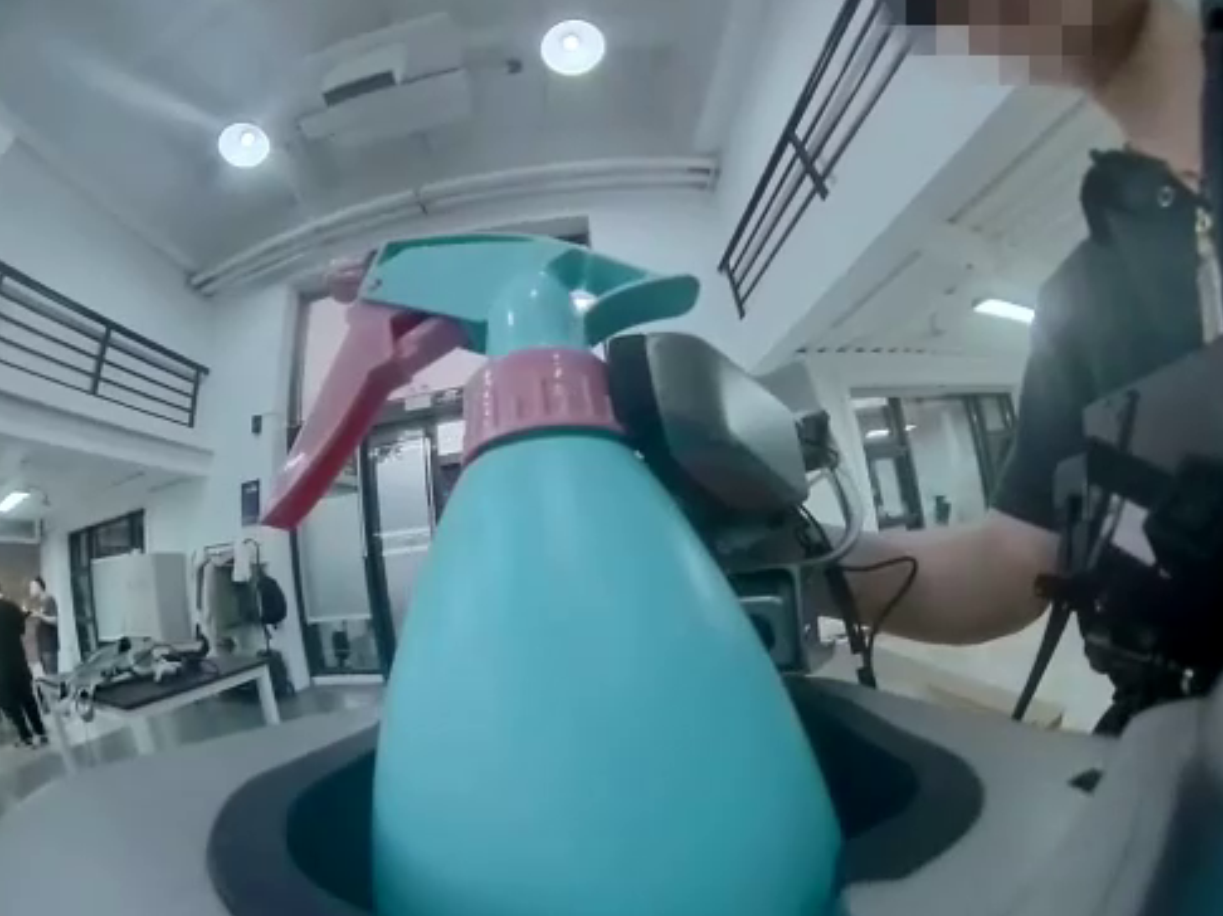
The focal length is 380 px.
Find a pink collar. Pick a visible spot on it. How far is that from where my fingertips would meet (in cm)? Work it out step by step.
Where the fingertips would meet: pixel (638, 684), depth ~ 11.0 cm
Pink collar: pixel (537, 398), depth ~ 8.0 cm
Forward = object depth - fingertip depth = 8.0 - 11.0 = -3.0 cm
Right of the fingertips ~ -2.4 cm
Down from the fingertips ~ -7.8 cm
Straight-line distance = sqrt(forward**2 + right**2 + down**2) = sqrt((-3.0)**2 + (-2.4)**2 + (-7.8)**2) = 8.7 cm
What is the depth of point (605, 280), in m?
0.132
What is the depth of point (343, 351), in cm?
11.9
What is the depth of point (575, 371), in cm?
8.6
